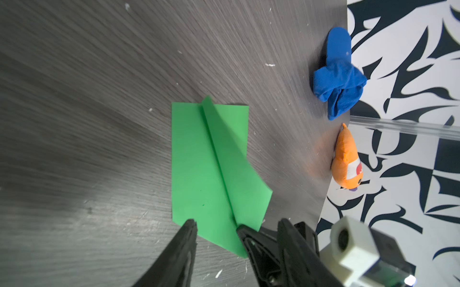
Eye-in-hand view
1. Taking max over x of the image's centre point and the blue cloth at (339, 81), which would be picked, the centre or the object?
the object
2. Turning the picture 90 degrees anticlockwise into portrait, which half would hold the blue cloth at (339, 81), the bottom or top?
top
